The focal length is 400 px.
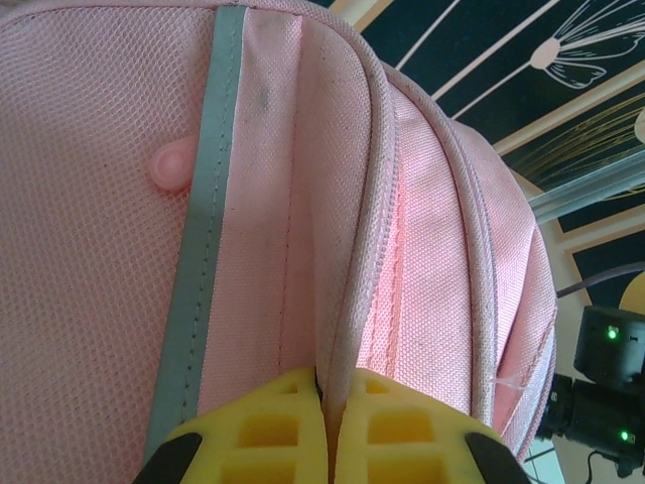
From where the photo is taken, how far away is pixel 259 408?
72mm

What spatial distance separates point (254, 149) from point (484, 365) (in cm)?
8.9

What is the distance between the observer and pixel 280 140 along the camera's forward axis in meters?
0.117

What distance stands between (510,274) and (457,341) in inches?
1.69

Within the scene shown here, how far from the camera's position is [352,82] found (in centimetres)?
10.5

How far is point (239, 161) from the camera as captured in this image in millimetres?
116

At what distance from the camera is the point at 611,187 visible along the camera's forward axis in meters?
0.709

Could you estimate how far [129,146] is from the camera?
0.395ft

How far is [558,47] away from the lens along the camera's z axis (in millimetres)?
438

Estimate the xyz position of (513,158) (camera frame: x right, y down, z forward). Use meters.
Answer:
(0.311, -0.138, 0.639)

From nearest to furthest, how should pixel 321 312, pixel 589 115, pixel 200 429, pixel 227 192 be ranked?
pixel 200 429 → pixel 321 312 → pixel 227 192 → pixel 589 115

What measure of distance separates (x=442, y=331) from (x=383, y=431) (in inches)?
1.85

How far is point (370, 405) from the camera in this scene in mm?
73

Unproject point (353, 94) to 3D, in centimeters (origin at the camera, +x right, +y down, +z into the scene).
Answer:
(0.9, -3.9, 10.4)

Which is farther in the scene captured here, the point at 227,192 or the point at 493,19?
the point at 493,19

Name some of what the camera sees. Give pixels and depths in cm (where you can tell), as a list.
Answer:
- student bag [91, 262]
- pale strip [207, 212]: 11.3 cm

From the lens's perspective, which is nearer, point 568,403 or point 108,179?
point 108,179

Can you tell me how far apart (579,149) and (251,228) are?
703 millimetres
